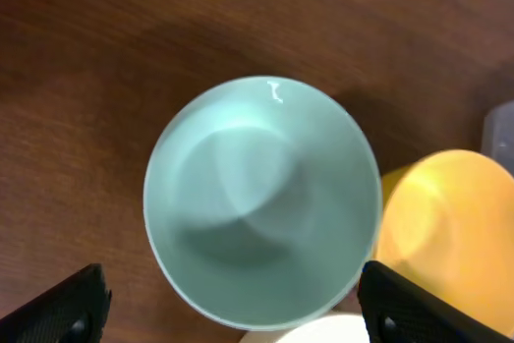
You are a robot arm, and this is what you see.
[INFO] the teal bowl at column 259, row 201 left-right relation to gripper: Right.
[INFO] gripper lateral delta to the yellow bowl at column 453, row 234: 15.8cm right.
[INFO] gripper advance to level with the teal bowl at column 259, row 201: 9.8cm.
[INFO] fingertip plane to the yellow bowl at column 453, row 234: 11.4cm.
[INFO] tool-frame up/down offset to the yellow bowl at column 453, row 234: 7.3cm down.
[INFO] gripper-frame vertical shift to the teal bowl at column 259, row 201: 3.5cm down.
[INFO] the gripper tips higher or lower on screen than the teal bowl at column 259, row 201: Lower.
